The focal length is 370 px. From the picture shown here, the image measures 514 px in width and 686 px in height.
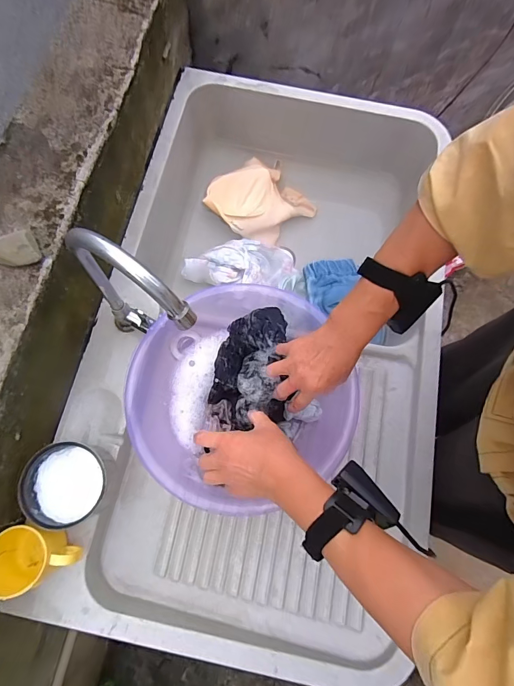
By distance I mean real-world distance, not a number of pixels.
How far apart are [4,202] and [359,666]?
30.27 inches

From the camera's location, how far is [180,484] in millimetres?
480

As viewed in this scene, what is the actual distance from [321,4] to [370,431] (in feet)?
3.20

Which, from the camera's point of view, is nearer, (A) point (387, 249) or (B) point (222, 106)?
(A) point (387, 249)

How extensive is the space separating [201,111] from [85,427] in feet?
2.27

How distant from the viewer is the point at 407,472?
0.56m

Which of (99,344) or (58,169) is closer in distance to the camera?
(58,169)

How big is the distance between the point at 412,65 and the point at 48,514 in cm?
152.5

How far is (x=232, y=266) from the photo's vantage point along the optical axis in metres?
0.79

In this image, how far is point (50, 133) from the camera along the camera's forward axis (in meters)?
0.52

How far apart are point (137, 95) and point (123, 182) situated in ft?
0.45

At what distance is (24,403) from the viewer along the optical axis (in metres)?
0.46

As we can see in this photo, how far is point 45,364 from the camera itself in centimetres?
49.5

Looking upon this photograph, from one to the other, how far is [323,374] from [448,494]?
0.971 feet

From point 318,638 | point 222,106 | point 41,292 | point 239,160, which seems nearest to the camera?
point 41,292

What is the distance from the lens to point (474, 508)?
505mm

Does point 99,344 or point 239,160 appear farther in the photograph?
point 239,160

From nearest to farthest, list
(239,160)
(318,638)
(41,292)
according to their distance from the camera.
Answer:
(41,292), (318,638), (239,160)

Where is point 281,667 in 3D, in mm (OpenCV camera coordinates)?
(31, 415, 476)

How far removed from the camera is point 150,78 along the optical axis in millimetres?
644

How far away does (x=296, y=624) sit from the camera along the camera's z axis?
51.1cm

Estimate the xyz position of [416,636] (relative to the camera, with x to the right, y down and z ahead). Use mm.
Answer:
(115, 212, 273)

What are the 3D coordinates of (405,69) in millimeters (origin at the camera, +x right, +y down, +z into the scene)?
(470, -867, 1211)
